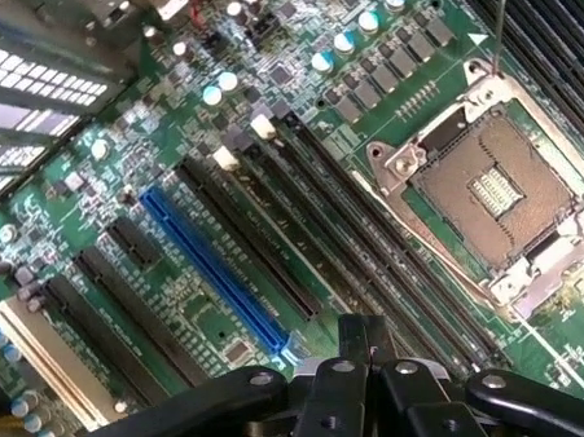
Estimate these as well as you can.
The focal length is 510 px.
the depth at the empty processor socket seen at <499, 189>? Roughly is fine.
Looks like 22 cm.
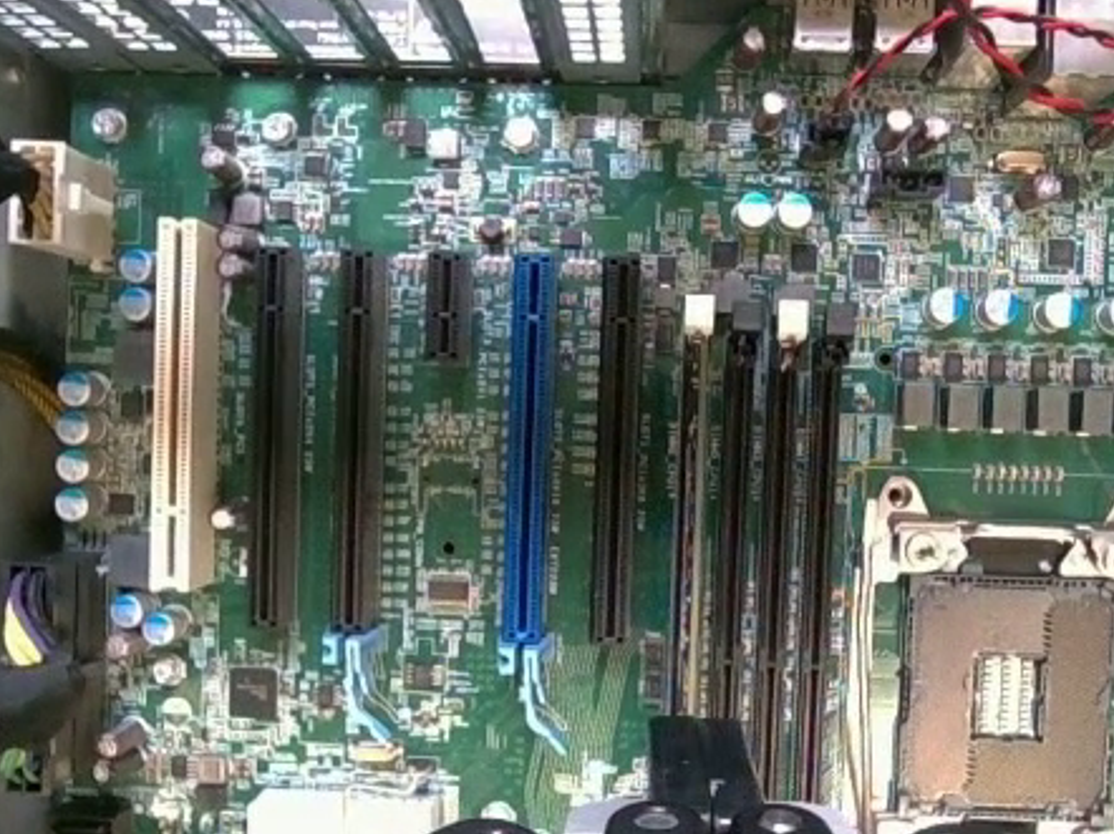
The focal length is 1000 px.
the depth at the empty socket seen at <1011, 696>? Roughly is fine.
Looks like 24 cm.
